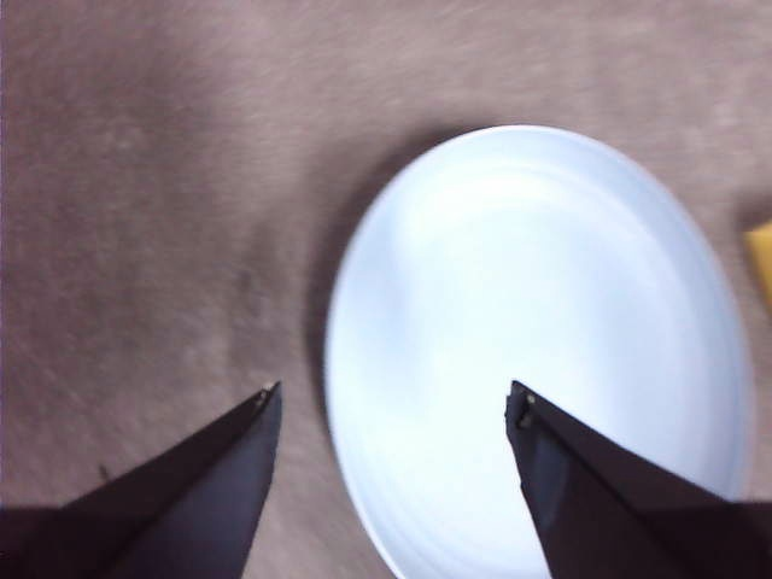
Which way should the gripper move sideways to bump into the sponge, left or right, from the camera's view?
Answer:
right
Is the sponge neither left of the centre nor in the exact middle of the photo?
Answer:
yes
